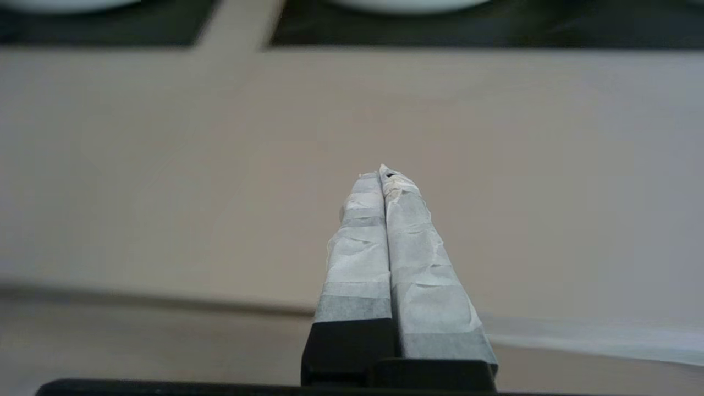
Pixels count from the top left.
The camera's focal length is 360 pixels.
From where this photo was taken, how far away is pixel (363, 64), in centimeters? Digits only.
35.5
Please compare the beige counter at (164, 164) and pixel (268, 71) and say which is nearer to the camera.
beige counter at (164, 164)
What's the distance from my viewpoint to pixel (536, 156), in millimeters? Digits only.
285
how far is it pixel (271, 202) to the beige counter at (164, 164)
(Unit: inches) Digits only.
4.2
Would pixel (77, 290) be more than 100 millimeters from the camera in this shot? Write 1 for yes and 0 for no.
1
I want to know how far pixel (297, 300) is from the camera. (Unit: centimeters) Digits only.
23.6
